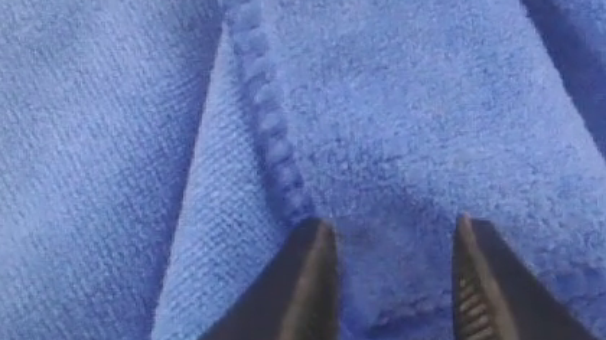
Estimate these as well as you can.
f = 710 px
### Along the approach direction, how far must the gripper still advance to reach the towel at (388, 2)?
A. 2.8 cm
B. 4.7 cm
A. 2.8 cm

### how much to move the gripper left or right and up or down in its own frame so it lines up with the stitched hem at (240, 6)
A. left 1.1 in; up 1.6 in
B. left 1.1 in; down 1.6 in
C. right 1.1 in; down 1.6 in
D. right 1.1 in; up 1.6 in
A. left 1.1 in; up 1.6 in

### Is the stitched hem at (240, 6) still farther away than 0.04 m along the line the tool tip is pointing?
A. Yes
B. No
B. No

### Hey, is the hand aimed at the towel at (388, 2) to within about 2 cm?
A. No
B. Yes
A. No

